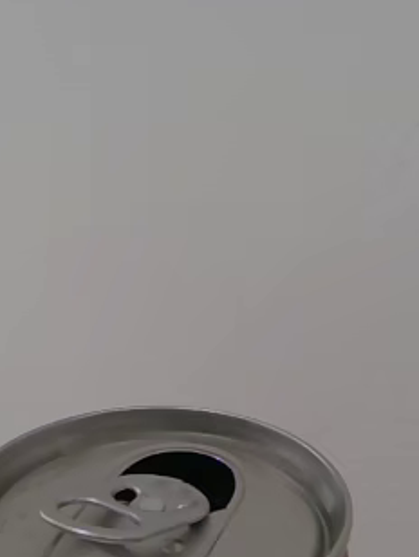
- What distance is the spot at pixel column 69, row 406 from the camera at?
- 28.7 cm
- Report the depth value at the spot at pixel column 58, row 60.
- 26.8 cm
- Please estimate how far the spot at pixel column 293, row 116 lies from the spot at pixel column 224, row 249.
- 4.7 cm
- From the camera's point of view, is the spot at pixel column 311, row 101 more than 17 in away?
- no
